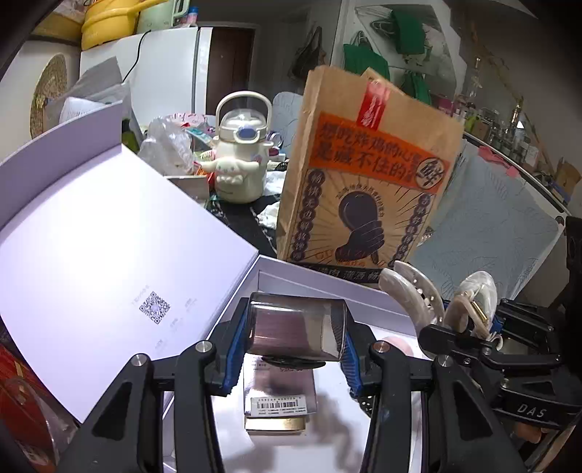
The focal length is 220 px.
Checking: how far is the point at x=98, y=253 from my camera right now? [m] It's 0.128 m away.
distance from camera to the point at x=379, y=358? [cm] I'd say 7.0 cm.
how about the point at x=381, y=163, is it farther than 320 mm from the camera no
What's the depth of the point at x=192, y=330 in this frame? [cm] About 14.6 cm.
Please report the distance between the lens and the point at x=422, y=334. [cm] Approximately 11.9 cm.
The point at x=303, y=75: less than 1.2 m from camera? no
